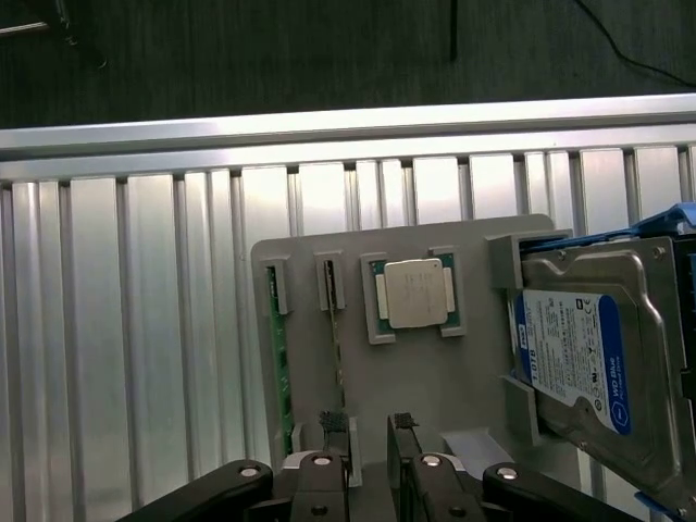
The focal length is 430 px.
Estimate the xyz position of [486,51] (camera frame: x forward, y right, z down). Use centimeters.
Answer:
(117.8, 38.7, -59.5)

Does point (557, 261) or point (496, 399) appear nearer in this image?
point (557, 261)

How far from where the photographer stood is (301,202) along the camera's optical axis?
29.8 centimetres

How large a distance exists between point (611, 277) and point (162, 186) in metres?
0.273

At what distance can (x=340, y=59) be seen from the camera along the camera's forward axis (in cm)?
115.7

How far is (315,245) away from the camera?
0.290 metres

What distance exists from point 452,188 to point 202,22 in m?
1.145

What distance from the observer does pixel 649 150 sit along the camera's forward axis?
0.304 meters

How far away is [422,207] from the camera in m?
0.298

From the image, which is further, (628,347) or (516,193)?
(516,193)

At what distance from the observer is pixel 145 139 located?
294 millimetres

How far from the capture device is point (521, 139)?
30.2 cm

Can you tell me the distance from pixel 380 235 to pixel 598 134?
17.5 cm

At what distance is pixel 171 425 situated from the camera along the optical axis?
29.0 centimetres

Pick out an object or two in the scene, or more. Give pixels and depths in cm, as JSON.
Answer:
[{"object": "grey parts holder", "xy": [462, 381], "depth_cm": 28.8}, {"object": "blue-labelled hard drive", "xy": [576, 349], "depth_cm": 20.6}, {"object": "ram", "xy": [339, 349], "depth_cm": 28.6}, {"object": "square silver processor", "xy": [415, 293], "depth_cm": 27.6}]

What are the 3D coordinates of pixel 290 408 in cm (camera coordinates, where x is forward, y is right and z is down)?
(28.1, -3.7, 9.4)
